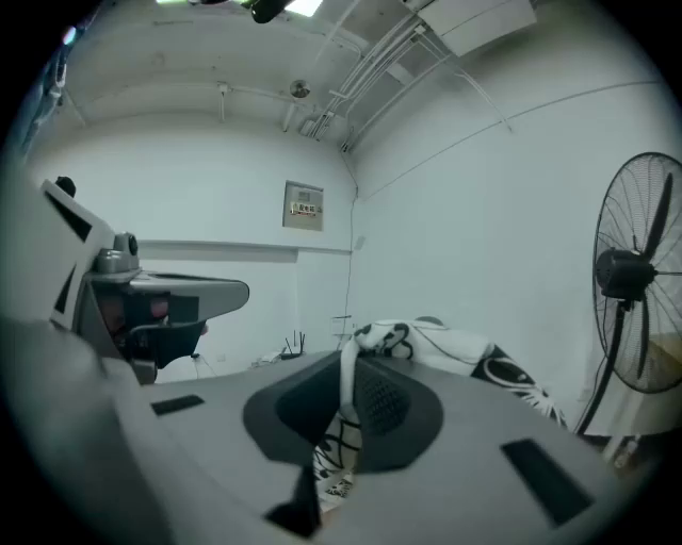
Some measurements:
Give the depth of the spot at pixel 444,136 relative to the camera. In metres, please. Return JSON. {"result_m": 1.075}
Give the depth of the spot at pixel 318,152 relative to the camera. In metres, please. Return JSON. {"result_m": 1.936}
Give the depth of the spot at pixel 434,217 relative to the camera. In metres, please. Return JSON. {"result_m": 1.234}
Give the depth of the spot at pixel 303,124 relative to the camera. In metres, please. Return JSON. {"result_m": 1.712}
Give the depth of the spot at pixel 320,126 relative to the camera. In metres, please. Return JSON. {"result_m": 1.723}
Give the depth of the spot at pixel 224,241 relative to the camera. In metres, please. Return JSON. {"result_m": 1.321}
